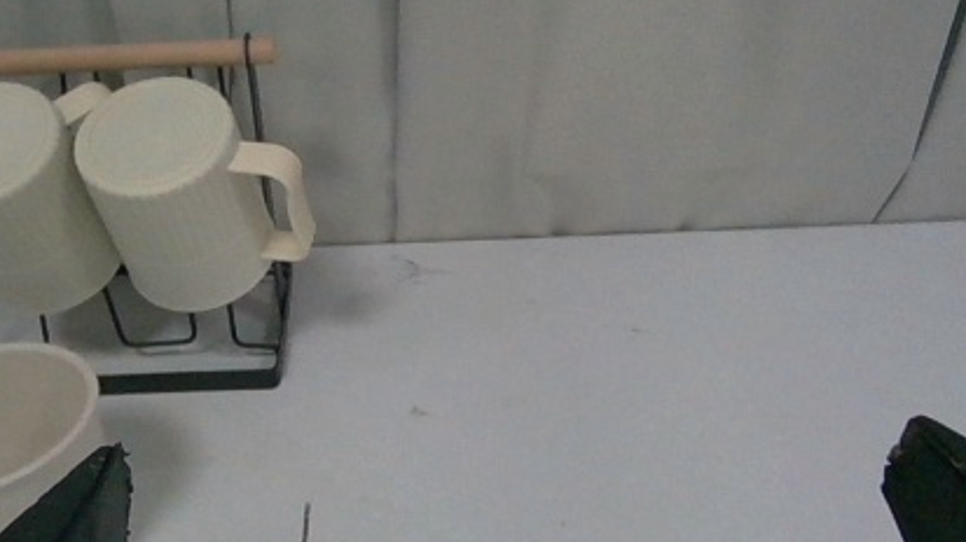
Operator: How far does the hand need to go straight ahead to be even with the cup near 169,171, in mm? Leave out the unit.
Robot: 302
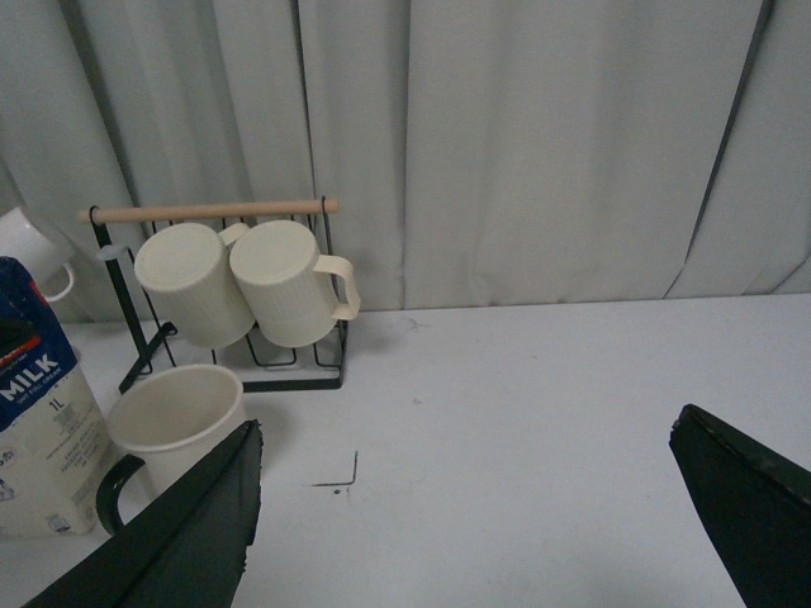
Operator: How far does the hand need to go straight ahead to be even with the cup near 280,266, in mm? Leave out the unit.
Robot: 306
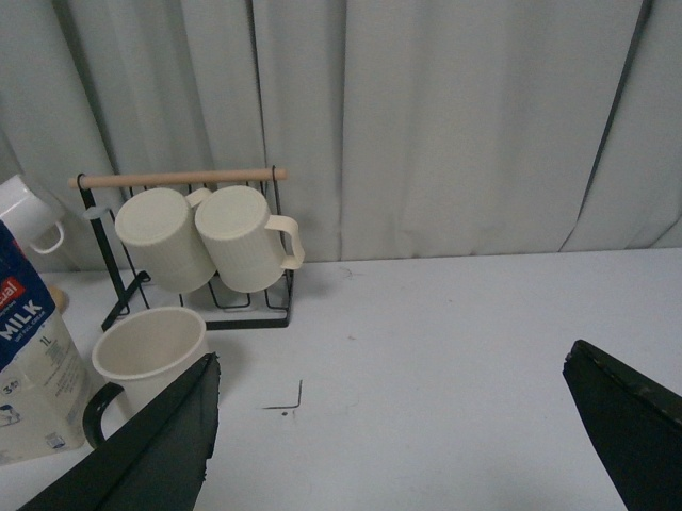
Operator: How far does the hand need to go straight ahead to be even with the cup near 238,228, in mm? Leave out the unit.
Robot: 303
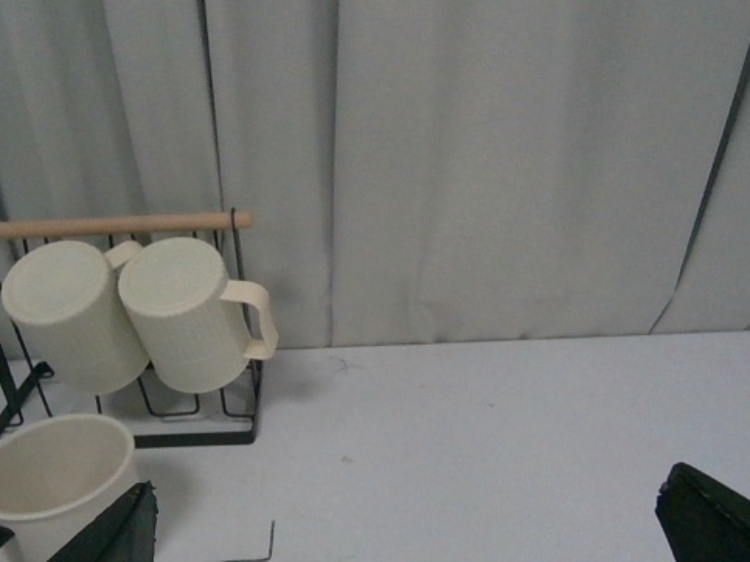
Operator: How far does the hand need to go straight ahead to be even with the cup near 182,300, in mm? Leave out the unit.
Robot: 301
